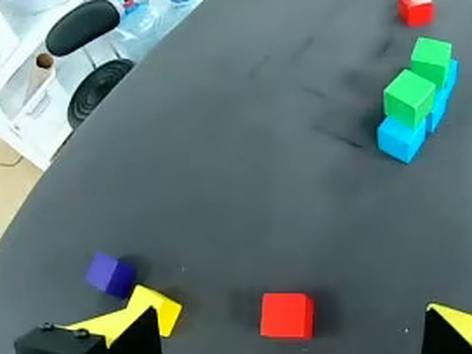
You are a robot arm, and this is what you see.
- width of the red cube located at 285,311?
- Probably around 3.4 cm.
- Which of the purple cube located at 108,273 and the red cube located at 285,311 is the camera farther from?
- The purple cube is further.
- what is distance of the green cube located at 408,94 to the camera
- The green cube located at 408,94 sits about 25.8 cm away.
